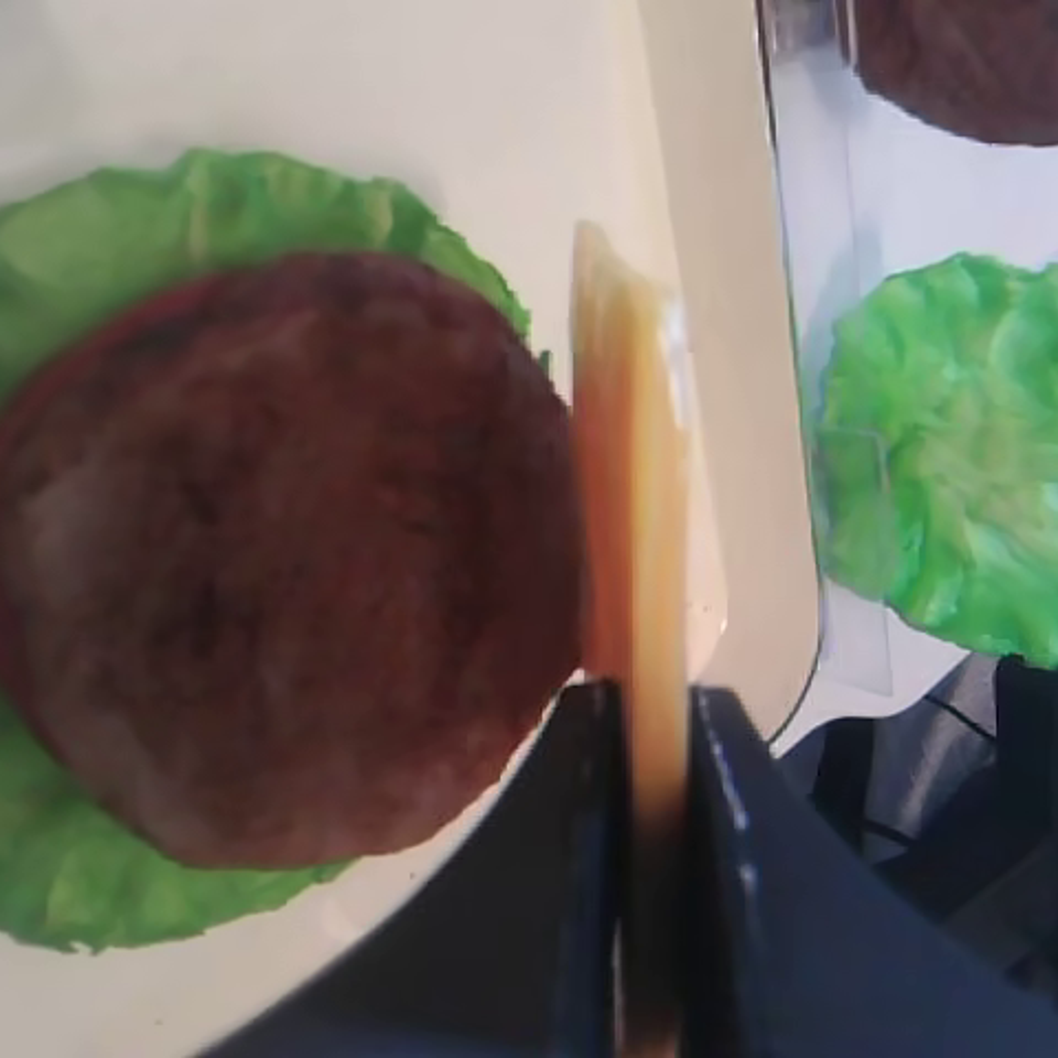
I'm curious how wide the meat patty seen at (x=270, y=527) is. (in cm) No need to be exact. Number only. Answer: 8
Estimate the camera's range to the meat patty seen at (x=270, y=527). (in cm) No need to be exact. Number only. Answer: 14
